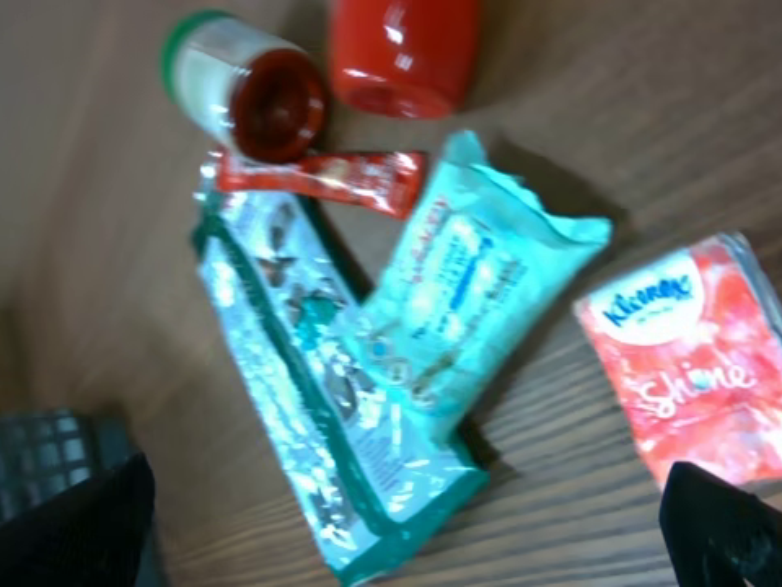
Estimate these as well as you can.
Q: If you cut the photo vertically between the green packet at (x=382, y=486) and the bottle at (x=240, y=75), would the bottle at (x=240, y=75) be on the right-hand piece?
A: No
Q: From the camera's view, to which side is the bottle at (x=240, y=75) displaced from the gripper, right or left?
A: Left
